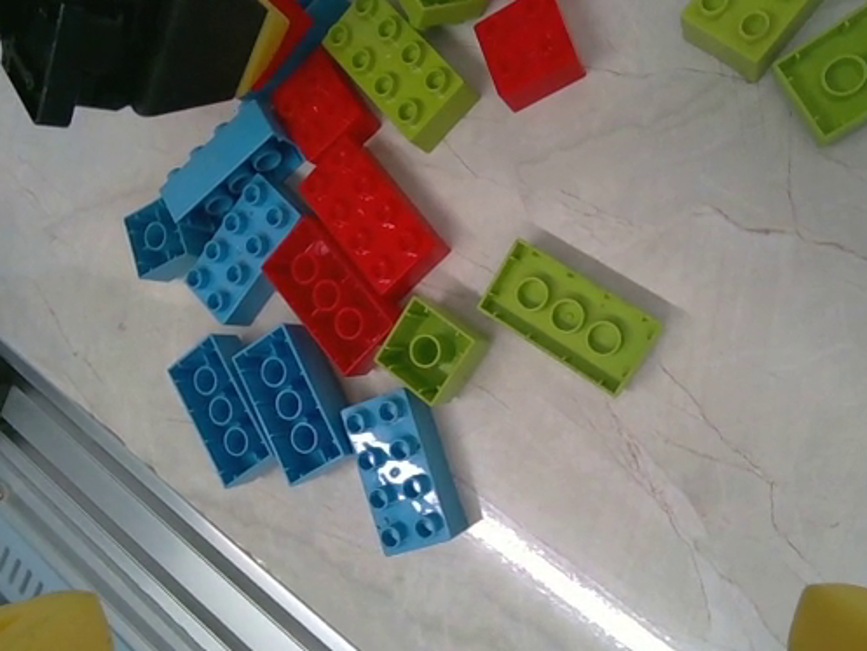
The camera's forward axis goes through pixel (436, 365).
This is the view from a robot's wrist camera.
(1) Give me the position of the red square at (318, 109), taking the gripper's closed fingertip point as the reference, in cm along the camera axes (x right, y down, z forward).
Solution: (-5.2, -14.4, 19.9)
